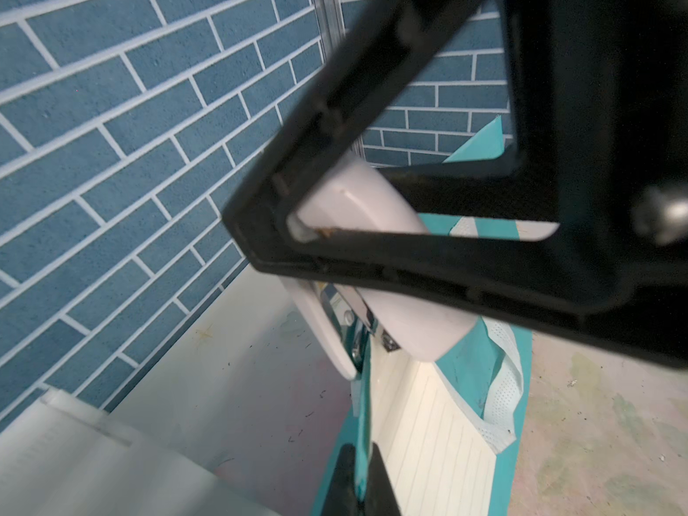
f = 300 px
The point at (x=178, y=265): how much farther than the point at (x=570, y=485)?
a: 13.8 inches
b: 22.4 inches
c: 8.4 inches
c
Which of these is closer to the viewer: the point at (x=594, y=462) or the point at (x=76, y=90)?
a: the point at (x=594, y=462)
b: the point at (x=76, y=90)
a
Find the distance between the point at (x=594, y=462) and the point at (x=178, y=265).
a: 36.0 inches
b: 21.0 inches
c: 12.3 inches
b
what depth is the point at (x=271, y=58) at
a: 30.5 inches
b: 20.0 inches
b
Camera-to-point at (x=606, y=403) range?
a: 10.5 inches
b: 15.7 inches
a
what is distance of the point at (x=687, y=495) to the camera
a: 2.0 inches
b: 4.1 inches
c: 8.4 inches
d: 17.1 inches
c
